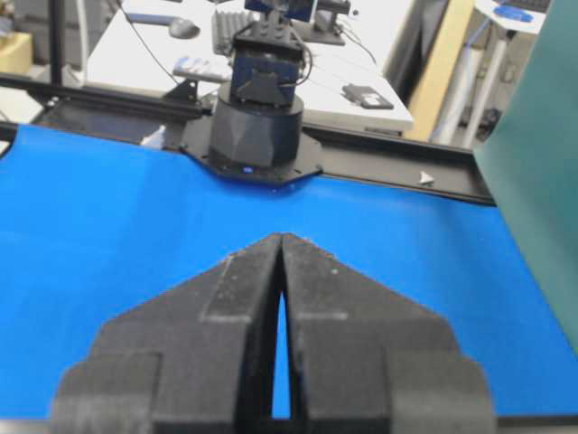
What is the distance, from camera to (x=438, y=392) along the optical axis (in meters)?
0.08

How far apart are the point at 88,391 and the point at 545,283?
0.69 m

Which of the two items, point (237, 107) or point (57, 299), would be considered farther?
point (237, 107)

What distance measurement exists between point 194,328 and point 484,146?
37.05 inches

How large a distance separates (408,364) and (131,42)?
49.97 inches

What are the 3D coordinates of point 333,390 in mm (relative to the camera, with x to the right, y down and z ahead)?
(6, 22, 78)

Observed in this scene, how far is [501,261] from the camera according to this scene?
2.399 ft

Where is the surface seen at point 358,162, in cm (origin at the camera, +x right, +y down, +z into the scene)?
(11.1, -9.3, 88.1)

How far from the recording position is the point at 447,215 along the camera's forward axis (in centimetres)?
80.0

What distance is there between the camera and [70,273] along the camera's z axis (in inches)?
22.15

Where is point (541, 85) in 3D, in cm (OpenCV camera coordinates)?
(36.1, -19.5, 82.4)

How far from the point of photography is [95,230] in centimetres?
62.9

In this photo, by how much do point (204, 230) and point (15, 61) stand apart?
2.66 metres

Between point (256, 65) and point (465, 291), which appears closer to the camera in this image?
point (465, 291)

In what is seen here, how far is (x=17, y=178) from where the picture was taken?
671mm

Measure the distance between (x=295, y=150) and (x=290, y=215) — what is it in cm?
12.7

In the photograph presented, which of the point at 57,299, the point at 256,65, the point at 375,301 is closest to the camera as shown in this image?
the point at 375,301

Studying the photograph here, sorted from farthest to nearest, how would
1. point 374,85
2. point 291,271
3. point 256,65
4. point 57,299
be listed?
1. point 374,85
2. point 256,65
3. point 57,299
4. point 291,271

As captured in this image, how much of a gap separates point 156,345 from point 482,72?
8.757 ft

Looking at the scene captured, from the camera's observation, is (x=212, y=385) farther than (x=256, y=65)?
No

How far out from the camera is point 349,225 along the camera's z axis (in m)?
0.74

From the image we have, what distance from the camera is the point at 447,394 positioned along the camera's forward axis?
7.8cm

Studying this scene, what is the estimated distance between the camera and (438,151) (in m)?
0.95
